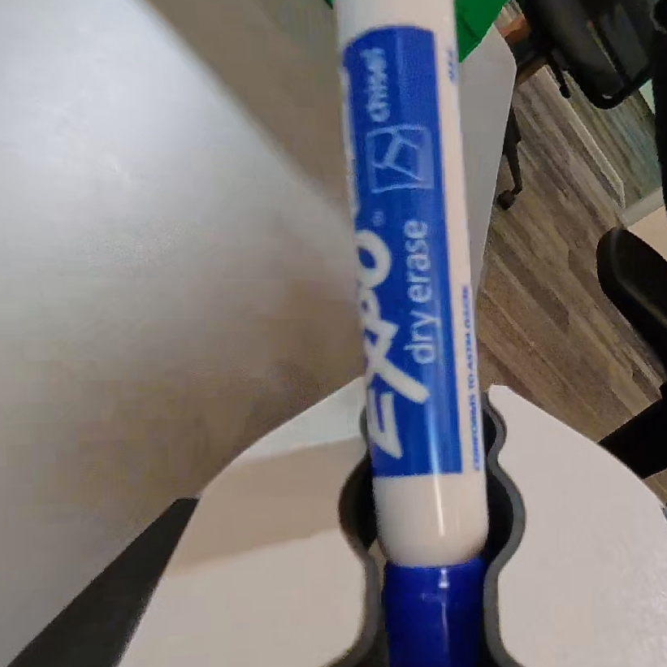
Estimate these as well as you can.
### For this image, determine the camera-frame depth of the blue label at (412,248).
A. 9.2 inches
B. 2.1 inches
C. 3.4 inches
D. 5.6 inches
C

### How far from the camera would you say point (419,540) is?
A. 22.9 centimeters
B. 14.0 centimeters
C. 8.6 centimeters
C

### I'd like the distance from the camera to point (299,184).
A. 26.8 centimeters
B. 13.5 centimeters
A

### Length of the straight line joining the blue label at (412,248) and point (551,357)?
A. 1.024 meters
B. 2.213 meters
B

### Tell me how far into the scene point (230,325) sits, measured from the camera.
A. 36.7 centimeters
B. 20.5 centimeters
B

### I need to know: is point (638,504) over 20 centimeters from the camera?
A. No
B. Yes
A

